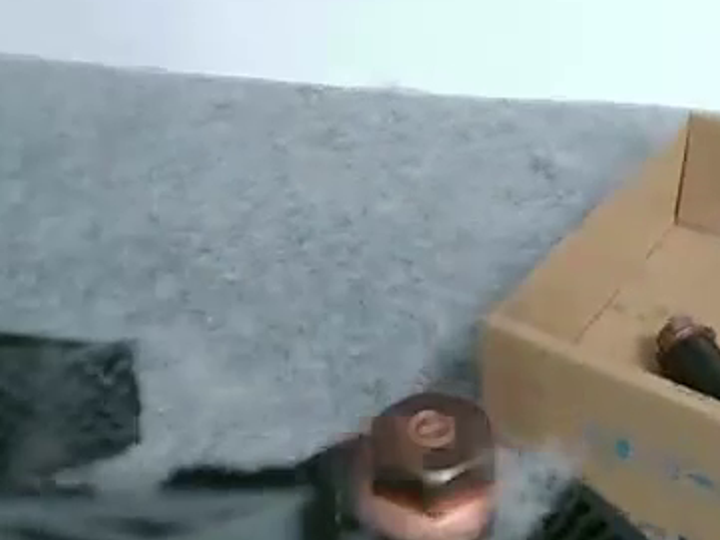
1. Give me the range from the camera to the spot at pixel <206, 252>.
39.2 centimeters
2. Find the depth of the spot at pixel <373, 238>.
38.6 centimeters
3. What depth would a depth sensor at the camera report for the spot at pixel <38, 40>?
56.7 centimeters
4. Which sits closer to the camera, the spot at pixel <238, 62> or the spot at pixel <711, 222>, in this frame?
the spot at pixel <711, 222>
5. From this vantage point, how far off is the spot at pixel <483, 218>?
38.8 centimeters
